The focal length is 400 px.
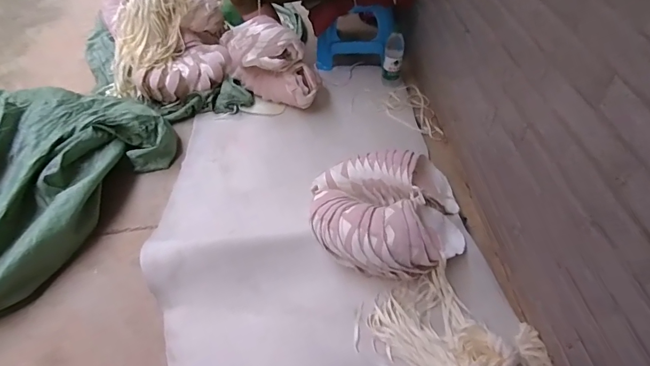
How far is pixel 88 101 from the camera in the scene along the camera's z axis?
134.0 centimetres

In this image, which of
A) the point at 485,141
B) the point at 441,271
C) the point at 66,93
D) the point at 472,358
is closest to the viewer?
the point at 472,358

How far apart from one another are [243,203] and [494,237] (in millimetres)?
691

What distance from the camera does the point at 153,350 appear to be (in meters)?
0.90

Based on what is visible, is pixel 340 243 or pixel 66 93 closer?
pixel 340 243

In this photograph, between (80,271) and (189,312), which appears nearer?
(189,312)

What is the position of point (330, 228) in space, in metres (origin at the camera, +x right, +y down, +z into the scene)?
(0.012, 0.105, 0.941)

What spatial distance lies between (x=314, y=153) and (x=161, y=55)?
2.212 feet

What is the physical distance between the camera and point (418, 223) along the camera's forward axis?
890mm

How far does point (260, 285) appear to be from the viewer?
993mm

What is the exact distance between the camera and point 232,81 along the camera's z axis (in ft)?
4.88

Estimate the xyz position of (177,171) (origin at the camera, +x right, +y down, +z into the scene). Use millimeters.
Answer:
(-472, -37, 1291)

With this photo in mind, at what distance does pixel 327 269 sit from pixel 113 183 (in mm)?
723

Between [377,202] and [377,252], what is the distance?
203mm

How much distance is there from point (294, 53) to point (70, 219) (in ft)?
2.62

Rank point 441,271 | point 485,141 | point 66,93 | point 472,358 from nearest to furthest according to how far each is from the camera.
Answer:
point 472,358 → point 441,271 → point 485,141 → point 66,93

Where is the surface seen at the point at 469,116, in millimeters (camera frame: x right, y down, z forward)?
(396, -182, 1106)

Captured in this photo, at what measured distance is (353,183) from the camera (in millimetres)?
1051

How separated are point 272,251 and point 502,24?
0.76 meters

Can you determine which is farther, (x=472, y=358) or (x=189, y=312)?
(x=189, y=312)

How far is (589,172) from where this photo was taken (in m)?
0.66

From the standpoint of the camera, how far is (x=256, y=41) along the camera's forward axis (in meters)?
1.29

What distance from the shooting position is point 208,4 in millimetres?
1486
